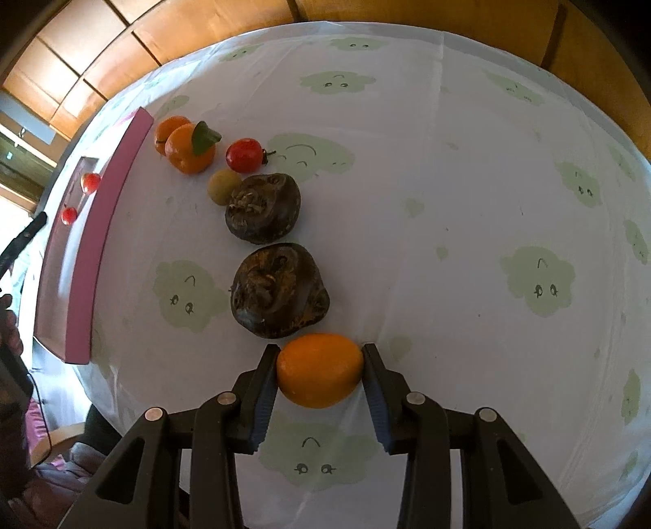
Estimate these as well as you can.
<question>The point at [383, 119] and the point at [431, 382]: which of them is farther from the lens? Reply in plain English.</question>
<answer>The point at [383, 119] is further away.</answer>
<question>Is the orange fruit at pixel [320, 369] more than 2 inches from where the picture was taken?</question>
<answer>Yep.</answer>
<question>What's the depth of the point at [503, 415] in this frame? Answer in inches. Round it. Reply in plain English.</question>
<answer>The depth is 4 inches.</answer>
<question>Compute the depth of the point at [246, 168] in camera coordinates. Answer in inches. Round it. Reply in plain English.</question>
<answer>About 6 inches.</answer>
<question>From where this photo was taken, how far away is the point at [333, 462]? Answer in inches. Round it. Reply in plain English.</question>
<answer>That's 4 inches.</answer>
<question>What distance separates the point at [127, 224] from the camera? Answer in inches. Round it. Reply in plain English.</question>
<answer>Roughly 7 inches from the viewpoint.</answer>
<question>At what distance from the camera does the point at [370, 339] appear? Answer in inches. Round it. Reply in plain English.</question>
<answer>Depth: 5 inches.</answer>
